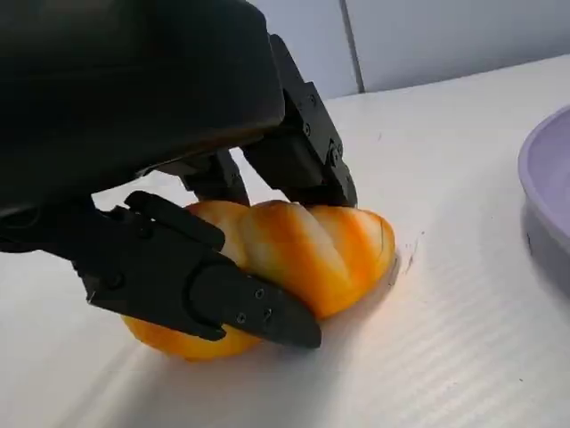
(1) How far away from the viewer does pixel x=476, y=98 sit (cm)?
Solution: 29.8 cm.
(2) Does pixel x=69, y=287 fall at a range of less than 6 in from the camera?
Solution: No.
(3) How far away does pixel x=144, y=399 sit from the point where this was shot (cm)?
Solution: 12.7 cm.
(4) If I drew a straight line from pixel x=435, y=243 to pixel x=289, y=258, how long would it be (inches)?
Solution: 2.9 in.
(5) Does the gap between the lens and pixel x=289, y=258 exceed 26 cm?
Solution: No.
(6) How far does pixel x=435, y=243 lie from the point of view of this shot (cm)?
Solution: 15.2 cm.
